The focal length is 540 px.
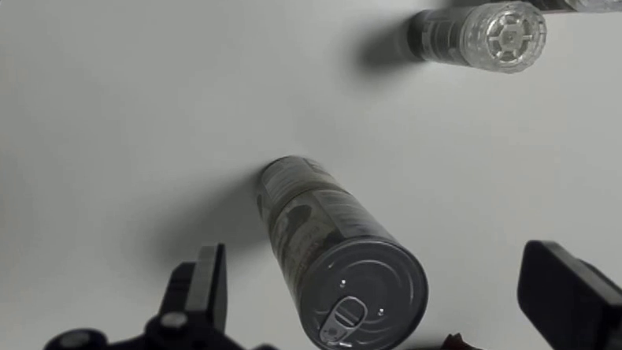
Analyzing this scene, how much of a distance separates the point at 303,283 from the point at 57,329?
30.8 cm

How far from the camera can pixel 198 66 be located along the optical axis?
0.449 metres

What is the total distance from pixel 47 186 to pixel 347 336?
296 mm

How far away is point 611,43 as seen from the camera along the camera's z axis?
52.7 centimetres

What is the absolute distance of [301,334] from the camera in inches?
21.09

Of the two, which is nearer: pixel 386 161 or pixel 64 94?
pixel 64 94

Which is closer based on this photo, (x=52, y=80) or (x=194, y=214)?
(x=52, y=80)

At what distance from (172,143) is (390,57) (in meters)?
0.204

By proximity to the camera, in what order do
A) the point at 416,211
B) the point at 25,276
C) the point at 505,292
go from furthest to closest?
the point at 505,292 → the point at 416,211 → the point at 25,276

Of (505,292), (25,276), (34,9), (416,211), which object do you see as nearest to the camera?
(34,9)

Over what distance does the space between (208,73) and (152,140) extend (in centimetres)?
7.5

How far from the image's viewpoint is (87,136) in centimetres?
44.3

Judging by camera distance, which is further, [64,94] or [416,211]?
[416,211]

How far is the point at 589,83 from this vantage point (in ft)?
1.748

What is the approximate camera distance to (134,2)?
1.399ft

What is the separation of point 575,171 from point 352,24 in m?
0.271

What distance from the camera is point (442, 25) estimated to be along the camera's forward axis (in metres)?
0.421

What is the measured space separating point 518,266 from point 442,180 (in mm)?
132

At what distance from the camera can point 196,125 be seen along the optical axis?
46.1 centimetres

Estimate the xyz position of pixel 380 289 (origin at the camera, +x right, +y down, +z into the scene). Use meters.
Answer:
(0.038, 0.064, 0.300)

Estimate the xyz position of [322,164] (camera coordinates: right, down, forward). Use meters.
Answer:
(0.010, -0.009, 0.495)

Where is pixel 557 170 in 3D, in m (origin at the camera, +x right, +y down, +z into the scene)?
(0.240, -0.003, 0.550)

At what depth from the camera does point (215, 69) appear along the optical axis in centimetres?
45.3
